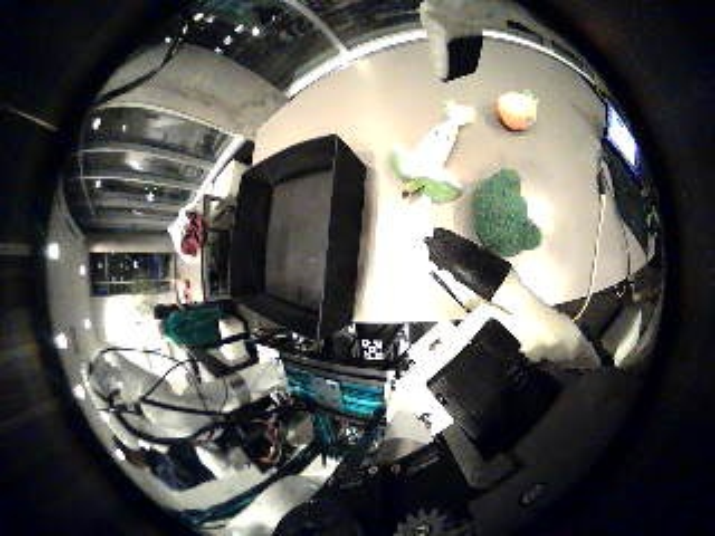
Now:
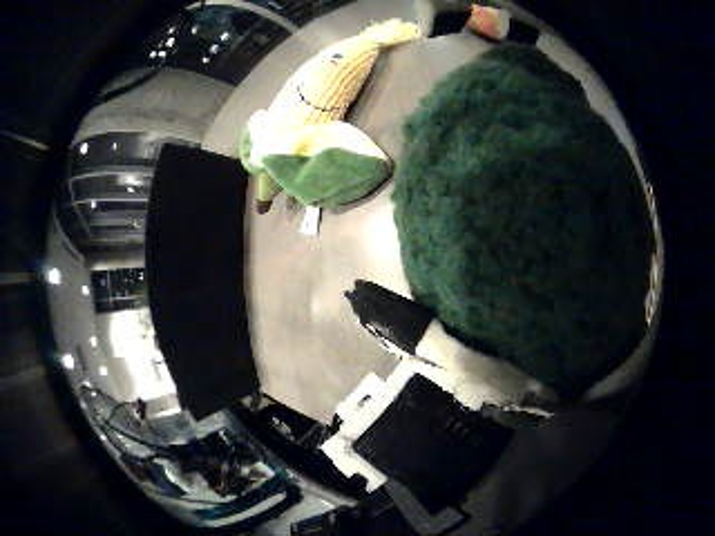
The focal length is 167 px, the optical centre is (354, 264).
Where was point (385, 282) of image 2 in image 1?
[459, 230]
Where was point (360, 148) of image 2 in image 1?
[455, 183]
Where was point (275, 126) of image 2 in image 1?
[425, 163]
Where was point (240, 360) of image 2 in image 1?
[351, 290]
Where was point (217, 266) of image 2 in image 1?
[355, 223]
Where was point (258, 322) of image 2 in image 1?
[372, 261]
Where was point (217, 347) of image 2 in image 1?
[347, 275]
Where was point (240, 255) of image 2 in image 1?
[361, 220]
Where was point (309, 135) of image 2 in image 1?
[438, 172]
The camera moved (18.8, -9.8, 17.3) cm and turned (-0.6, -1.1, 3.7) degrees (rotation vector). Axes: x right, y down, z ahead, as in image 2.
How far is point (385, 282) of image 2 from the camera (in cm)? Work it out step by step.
In image 1: (459, 230)
Lens distortion: too large to triangulate
Depth ~ 11.9 cm
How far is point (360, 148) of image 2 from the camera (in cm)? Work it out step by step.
In image 1: (455, 183)
Lens distortion: too large to triangulate
Depth ~ 9.9 cm
